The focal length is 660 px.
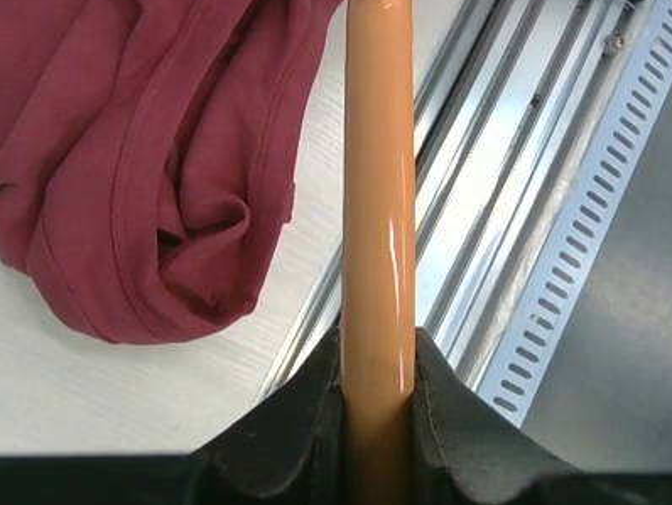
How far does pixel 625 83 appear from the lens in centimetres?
42.1

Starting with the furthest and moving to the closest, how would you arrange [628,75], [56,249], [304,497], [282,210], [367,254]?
[628,75] → [282,210] → [56,249] → [367,254] → [304,497]

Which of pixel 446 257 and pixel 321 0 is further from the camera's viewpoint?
pixel 446 257

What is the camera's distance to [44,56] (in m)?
0.29

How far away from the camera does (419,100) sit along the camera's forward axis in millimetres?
380

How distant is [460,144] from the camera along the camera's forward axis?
1.269 ft

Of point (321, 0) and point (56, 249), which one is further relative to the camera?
point (321, 0)

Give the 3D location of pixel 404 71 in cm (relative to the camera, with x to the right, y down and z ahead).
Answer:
(1.2, -3.1, 11.2)

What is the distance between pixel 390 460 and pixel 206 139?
0.23 meters

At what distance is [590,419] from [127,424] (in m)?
0.28

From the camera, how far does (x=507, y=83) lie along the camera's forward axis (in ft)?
1.30

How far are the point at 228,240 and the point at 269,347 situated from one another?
7.5 centimetres

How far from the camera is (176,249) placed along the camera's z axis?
1.005 feet

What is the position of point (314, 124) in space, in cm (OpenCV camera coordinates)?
(-1.1, -6.9, 35.9)

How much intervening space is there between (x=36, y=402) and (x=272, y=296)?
0.12 metres

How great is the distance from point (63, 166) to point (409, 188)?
21.9 cm

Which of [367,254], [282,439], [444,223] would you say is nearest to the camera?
[282,439]

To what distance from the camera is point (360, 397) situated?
10.1cm

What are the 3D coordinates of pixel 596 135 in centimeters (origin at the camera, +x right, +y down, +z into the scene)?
(16.8, -7.5, 41.5)

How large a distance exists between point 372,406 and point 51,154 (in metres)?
0.23

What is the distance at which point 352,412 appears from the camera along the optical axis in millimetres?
101

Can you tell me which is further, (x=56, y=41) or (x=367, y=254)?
(x=56, y=41)

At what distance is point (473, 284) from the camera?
39.0cm
